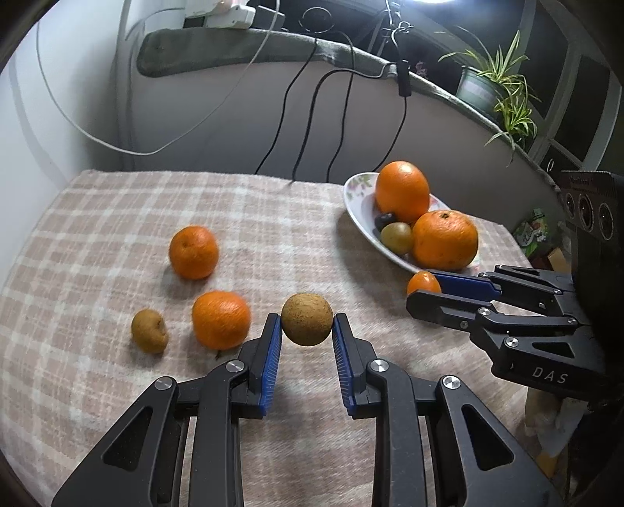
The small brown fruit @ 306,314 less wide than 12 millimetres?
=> Nope.
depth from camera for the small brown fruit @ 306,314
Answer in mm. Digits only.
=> 110
